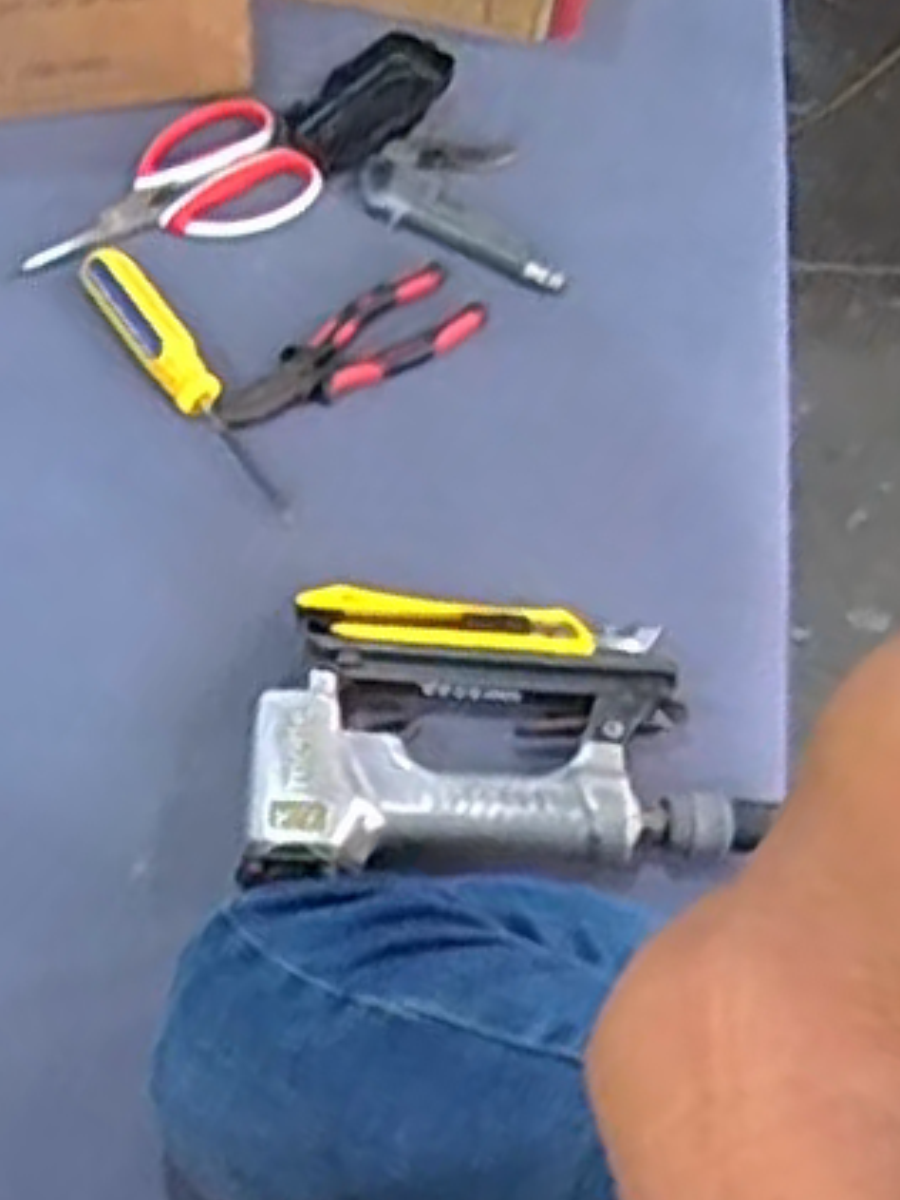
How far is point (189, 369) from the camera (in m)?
0.860
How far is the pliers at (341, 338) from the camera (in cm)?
88.6
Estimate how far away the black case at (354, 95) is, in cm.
98.4
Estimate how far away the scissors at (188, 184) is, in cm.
94.9
